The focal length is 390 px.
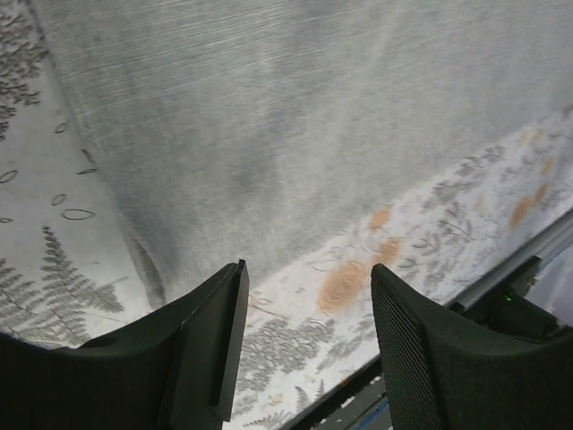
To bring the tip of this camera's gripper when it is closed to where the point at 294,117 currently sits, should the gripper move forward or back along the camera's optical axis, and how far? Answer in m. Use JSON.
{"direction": "forward", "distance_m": 0.025}

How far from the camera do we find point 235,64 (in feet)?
0.488

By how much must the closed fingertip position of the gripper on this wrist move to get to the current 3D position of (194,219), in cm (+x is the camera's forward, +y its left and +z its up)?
(2.0, 4.7, 1.8)

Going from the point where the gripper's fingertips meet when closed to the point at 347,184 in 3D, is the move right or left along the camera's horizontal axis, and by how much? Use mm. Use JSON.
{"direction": "right", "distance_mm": 26}

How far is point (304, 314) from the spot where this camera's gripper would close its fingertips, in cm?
10.6

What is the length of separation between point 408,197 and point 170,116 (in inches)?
6.76

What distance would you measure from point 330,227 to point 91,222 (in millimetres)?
119

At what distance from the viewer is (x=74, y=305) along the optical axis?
0.154 m

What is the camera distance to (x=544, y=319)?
1.358 ft

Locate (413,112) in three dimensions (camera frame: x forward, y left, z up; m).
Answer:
(0.222, -0.075, 0.060)

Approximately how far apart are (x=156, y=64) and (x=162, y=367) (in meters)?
0.103

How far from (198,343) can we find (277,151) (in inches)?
4.24

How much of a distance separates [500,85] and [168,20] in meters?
0.236

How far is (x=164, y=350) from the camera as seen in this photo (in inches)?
2.74

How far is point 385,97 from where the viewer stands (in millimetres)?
203

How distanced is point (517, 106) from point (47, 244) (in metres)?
0.322

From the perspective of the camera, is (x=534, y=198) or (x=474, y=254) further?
(x=534, y=198)

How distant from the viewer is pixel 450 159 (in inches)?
10.43

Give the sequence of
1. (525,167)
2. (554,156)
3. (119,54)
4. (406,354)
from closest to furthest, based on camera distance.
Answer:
(406,354) → (119,54) → (525,167) → (554,156)

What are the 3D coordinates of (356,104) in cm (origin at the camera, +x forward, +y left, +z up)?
(19.3, -3.6, 5.6)

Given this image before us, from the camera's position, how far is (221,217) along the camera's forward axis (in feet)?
0.575

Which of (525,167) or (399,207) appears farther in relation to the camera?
(525,167)

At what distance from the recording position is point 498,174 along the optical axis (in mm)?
325

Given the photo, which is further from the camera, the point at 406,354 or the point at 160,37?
the point at 160,37

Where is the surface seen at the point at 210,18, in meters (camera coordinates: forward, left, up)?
(0.137, 0.026, 0.069)

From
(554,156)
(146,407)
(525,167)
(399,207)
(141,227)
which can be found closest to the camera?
(146,407)

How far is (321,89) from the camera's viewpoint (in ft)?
0.576
